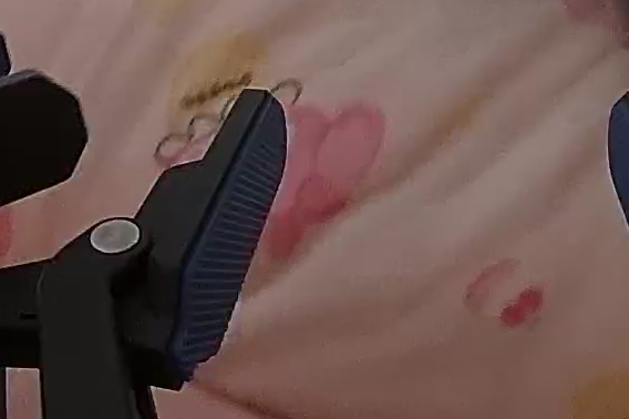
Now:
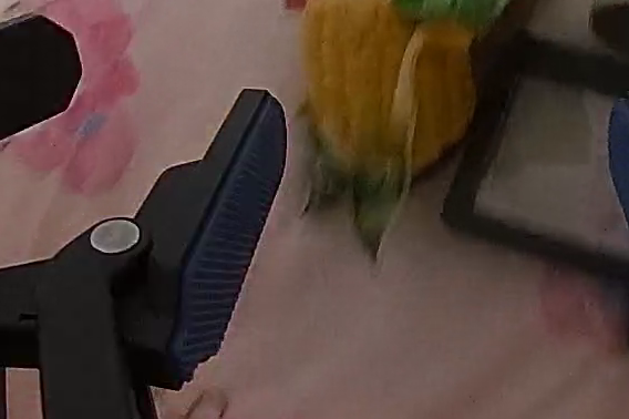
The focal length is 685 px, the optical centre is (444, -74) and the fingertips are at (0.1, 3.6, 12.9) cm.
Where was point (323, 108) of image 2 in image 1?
out of view
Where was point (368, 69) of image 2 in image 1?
out of view
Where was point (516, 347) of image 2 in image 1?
[547, 24]
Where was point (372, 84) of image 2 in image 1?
out of view
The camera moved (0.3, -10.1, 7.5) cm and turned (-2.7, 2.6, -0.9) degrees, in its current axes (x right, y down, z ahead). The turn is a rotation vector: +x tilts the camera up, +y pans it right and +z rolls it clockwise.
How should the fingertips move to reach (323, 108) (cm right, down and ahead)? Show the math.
In image 1: out of view, so can't triangulate
Depth by eye ~ 19.0 cm
Right of the camera ~ -3.5 cm
Down from the camera ~ 5.2 cm
Offset = (right, down, depth) - fingertips = (-3.5, 5.2, 19.0) - (0.1, 3.6, 12.9) = (-3.6, 1.6, 6.1) cm
Between the fingers? no
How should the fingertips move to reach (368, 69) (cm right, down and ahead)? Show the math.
In image 1: out of view, so can't triangulate
Depth by eye ~ 18.0 cm
Right of the camera = (x - centre x) * depth / focal length = (368 - 444) * 18.0 / 685 = -2.0 cm
Down from the camera = (y - centre y) * depth / focal length = (69 - (-74)) * 18.0 / 685 = 3.8 cm
Offset = (right, down, depth) - fingertips = (-2.0, 3.8, 18.0) - (0.1, 3.6, 12.9) = (-2.1, 0.2, 5.1) cm
Between the fingers? no
